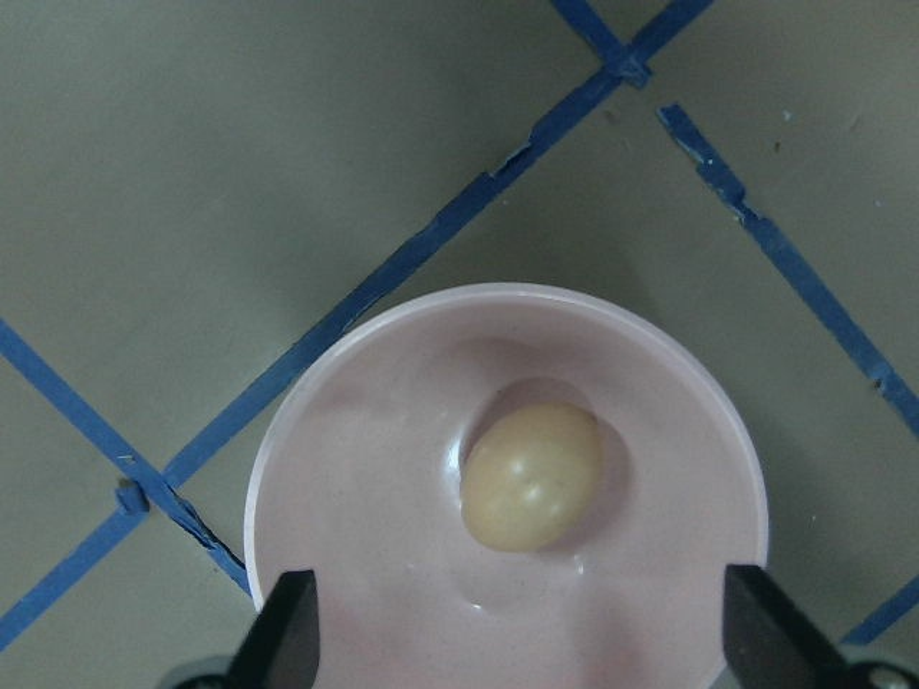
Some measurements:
Q: fingers to the pink bowl located at x=352, y=501 how far
I need it in inches. Answer in a sentence.
A: The separation between the fingertips and the pink bowl located at x=352, y=501 measures 3.5 inches.
